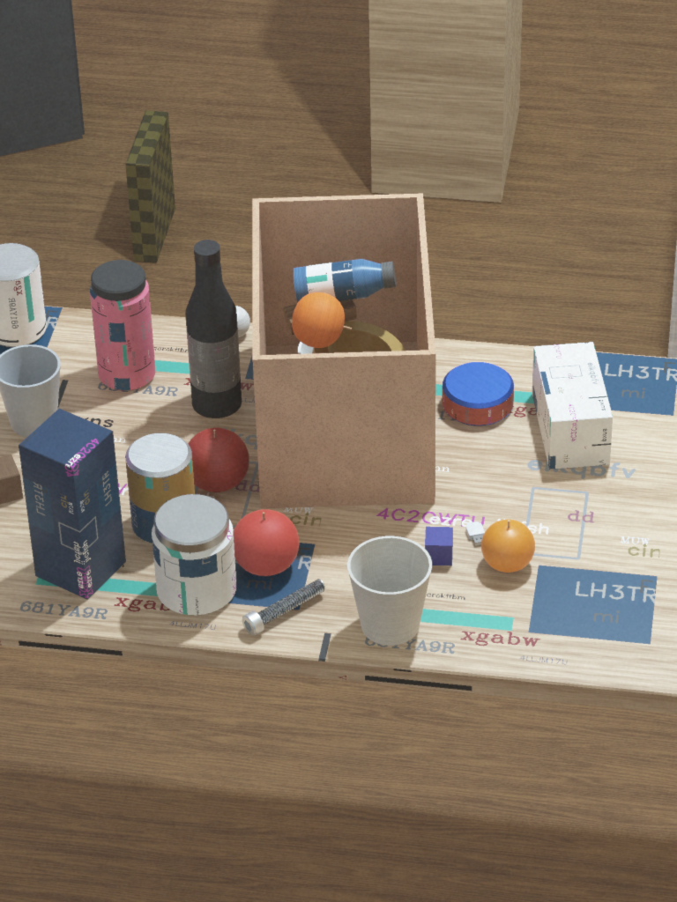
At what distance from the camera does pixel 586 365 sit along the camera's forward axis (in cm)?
316.0

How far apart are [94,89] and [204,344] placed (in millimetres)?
2011

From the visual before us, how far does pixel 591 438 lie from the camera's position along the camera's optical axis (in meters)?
3.108

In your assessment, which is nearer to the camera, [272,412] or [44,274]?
[272,412]

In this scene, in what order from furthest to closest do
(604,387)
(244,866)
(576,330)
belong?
(576,330), (244,866), (604,387)

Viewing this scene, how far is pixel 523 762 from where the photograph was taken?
148.01 inches

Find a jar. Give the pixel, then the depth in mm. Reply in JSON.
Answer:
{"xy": [194, 555], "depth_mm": 2902}

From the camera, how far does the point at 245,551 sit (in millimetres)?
2970

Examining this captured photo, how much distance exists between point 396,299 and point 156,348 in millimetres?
303

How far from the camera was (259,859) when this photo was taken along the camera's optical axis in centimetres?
363.7

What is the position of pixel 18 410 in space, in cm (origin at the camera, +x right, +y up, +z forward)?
(-37.5, 4.7, 316.4)

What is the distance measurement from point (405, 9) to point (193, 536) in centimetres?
184.0

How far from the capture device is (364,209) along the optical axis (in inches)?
125.20

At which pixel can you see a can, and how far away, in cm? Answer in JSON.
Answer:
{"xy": [478, 394], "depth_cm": 318.5}

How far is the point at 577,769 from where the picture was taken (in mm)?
3748

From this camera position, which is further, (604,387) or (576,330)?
(576,330)

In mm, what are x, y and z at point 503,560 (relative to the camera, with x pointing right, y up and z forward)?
(182, -121, 2974)

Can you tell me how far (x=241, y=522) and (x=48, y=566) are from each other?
218 millimetres

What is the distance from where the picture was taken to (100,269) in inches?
125.50
